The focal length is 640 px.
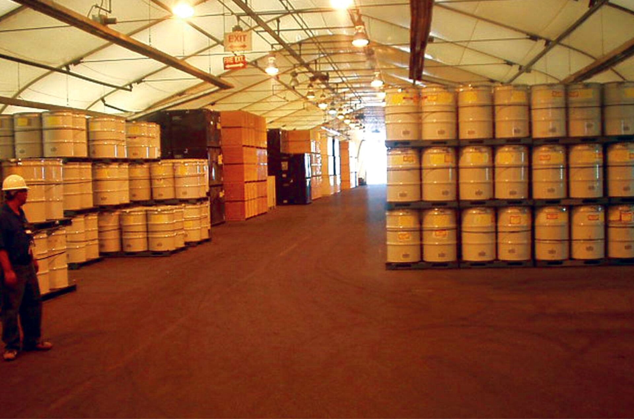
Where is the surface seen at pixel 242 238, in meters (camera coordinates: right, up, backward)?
(-1.86, -0.73, -16.03)

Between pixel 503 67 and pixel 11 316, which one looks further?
pixel 503 67

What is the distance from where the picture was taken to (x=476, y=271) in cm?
1028

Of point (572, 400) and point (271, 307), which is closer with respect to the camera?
point (572, 400)

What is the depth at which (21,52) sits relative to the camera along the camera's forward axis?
18.7 metres

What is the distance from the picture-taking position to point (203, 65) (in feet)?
84.9

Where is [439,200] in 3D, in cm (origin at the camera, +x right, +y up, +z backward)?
(197, 14, -1038)

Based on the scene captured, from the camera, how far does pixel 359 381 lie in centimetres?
530

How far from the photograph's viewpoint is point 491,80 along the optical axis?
26.6 meters

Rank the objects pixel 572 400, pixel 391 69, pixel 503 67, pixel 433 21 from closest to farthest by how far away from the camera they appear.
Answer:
1. pixel 572 400
2. pixel 433 21
3. pixel 503 67
4. pixel 391 69

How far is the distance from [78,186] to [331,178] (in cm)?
2691

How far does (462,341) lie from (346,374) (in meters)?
1.48

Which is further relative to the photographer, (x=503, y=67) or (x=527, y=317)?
(x=503, y=67)

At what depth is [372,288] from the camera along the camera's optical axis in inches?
363

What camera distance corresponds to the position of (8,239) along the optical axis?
20.7ft

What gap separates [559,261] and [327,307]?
4382mm

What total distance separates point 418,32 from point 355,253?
600 cm

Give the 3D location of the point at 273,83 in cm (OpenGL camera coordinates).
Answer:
(-225, 652, -3347)

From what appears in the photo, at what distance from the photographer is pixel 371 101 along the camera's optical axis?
4366cm

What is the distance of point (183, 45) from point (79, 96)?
486 centimetres

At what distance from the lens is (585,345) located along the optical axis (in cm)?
614

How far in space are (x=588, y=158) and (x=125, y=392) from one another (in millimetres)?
8018

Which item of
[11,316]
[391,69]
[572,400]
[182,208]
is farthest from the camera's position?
[391,69]
